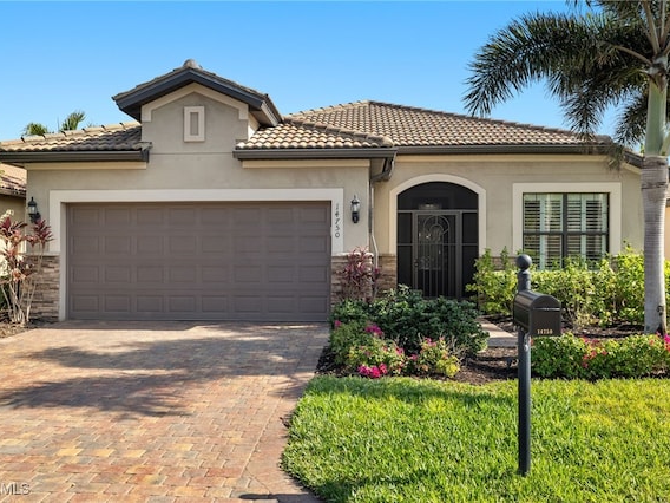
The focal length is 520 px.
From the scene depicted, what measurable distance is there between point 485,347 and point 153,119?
845cm

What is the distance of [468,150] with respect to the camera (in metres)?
13.5

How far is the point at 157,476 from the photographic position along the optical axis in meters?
4.00

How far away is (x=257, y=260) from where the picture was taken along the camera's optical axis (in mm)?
11494

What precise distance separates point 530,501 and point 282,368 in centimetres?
439

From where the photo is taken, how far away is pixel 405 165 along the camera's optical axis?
13983 millimetres

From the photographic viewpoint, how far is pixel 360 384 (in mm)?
6233

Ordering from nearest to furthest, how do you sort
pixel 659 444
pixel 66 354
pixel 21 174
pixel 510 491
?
pixel 510 491, pixel 659 444, pixel 66 354, pixel 21 174

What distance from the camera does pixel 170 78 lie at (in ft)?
36.0

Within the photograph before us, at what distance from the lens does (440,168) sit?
45.6 feet

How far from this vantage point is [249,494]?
3727 millimetres

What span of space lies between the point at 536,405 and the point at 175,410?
12.6 feet

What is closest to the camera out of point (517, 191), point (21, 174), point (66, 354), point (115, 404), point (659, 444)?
point (659, 444)

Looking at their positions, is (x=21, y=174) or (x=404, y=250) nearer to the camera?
(x=404, y=250)

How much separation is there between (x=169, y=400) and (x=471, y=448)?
3.43 m

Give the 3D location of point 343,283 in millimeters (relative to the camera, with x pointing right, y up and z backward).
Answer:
(185, -688, -10982)

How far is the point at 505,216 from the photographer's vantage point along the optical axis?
1380 centimetres

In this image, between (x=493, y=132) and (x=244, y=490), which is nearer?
(x=244, y=490)

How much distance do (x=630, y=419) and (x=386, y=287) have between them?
8.55 m

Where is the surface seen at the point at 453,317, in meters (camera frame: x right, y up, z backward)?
(1.77, -0.98, -7.76)

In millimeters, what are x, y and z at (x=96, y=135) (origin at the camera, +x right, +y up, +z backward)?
(-5697, 2770, -12249)

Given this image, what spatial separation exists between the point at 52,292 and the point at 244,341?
5.17 m
